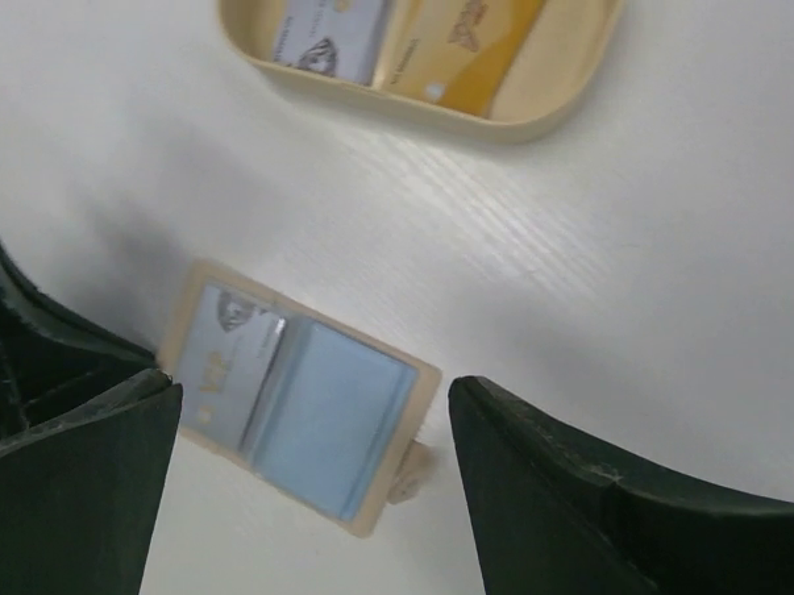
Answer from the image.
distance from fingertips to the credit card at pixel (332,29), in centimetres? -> about 22.6 cm
